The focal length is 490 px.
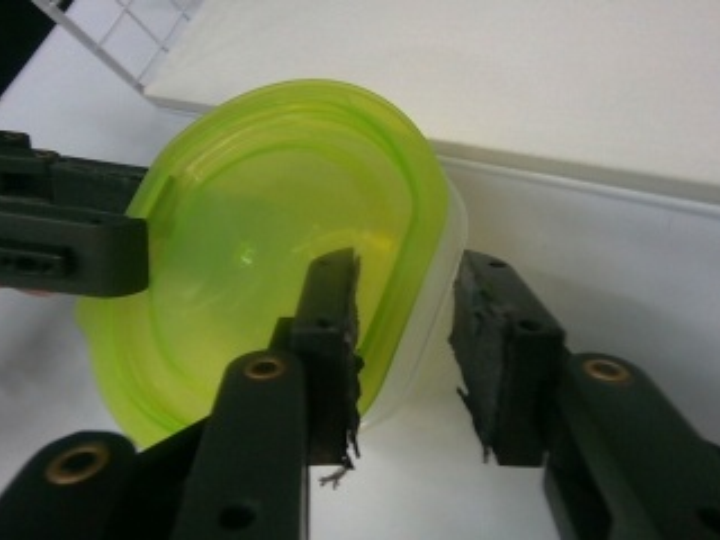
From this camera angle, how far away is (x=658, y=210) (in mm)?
147

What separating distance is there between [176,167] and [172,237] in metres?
0.022

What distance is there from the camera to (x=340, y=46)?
0.219 metres

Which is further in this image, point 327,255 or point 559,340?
point 327,255

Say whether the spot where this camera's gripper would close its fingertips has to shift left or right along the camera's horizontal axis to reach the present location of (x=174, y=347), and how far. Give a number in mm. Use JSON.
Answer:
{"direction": "left", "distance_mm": 53}

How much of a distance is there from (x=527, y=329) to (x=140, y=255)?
9.0cm

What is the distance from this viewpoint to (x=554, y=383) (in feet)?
0.248

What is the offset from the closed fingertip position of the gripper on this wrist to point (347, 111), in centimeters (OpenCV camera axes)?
(-1.1, -4.3, 0.2)

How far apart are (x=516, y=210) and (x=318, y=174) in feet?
0.256

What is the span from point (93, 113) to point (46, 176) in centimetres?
18.7

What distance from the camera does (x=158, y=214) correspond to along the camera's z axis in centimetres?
14.3

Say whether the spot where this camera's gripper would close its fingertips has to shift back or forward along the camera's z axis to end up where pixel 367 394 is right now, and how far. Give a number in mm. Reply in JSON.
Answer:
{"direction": "back", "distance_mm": 26}

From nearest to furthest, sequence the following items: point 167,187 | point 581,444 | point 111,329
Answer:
point 581,444
point 111,329
point 167,187

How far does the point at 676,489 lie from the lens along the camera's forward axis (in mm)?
50

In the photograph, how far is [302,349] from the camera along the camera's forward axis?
0.247ft

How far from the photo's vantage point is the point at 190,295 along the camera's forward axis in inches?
4.98

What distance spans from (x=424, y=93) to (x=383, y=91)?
0.73 inches

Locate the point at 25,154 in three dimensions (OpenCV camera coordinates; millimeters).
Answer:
(-114, -40, 165)

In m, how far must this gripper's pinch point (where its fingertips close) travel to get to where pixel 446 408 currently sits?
0.054

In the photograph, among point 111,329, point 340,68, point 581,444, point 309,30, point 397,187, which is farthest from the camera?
point 309,30

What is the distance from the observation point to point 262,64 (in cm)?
23.9

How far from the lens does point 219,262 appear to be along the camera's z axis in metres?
0.128

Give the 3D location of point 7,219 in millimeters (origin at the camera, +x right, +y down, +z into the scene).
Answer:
(-90, -13, 123)

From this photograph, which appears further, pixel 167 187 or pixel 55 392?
pixel 55 392

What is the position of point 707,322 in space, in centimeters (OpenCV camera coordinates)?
(9.2, 1.4, 13.0)

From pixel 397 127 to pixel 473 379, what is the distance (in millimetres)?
53
